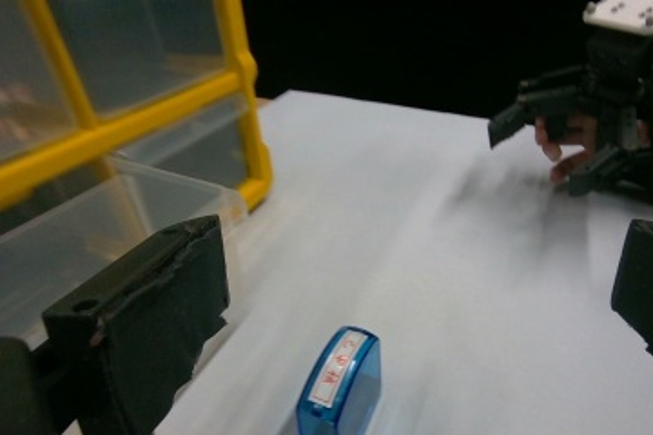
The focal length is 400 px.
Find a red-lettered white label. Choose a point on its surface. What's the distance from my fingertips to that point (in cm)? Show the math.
Where the fingertips would meet: pixel (416, 243), depth ≈ 11.4 cm
Red-lettered white label: pixel (332, 372), depth ≈ 16.7 cm
Ahead = object depth - fingertip depth = 16.7 - 11.4 = 5.3 cm
Right of the fingertips ≈ -3.1 cm
Down from the fingertips ≈ 5.8 cm
Total distance = √(ahead² + right² + down²) = √(5.3² + (-3.1)² + 5.8²) = 8.4 cm
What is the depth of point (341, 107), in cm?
56.4
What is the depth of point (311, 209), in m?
0.364
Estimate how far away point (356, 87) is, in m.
0.729
